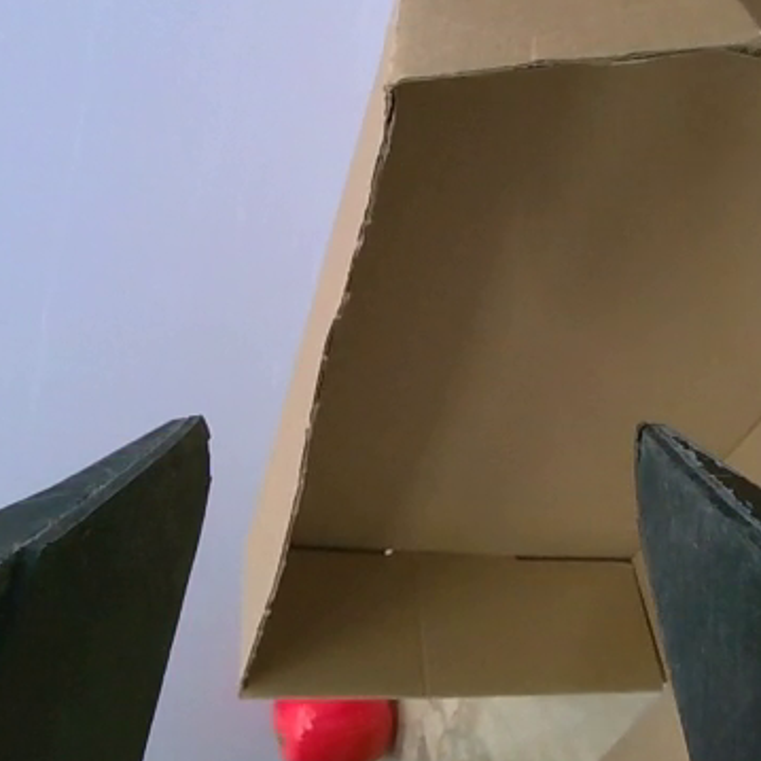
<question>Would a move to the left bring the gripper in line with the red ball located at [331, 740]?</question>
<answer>yes</answer>
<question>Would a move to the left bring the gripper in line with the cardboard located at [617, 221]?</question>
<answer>no</answer>
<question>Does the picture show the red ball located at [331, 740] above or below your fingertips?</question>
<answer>below</answer>
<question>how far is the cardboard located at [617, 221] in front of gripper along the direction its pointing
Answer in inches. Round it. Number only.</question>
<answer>4</answer>
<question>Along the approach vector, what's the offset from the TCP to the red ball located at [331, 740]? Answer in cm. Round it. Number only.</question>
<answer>6</answer>
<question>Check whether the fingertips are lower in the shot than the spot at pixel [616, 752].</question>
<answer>no</answer>
